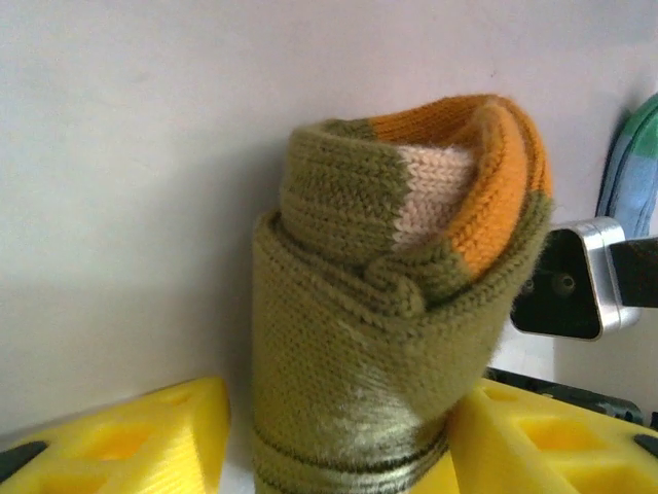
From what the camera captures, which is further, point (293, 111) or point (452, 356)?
point (293, 111)

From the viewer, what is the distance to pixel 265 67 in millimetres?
86

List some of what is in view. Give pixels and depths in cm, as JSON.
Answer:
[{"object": "olive sock", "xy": [369, 339], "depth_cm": 6.2}, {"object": "grey-blue sock", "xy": [630, 165], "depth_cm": 24.3}]

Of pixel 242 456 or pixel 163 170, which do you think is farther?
pixel 242 456

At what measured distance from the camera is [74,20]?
0.063 m

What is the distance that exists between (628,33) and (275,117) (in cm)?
22.9

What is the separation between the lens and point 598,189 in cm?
24.1

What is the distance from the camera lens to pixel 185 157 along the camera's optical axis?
0.079 m

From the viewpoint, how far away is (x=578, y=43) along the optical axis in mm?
179

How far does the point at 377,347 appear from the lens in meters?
0.062

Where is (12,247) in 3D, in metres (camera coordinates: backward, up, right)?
(-0.064, 0.000, -0.051)

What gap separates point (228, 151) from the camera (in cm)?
8.5

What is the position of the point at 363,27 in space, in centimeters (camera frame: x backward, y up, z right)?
(-10.0, 5.4, 0.8)

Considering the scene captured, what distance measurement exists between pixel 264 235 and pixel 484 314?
0.040 meters

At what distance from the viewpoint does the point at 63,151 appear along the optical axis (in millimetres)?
66

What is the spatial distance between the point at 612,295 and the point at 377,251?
0.120 metres

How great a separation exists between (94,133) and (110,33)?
17 millimetres
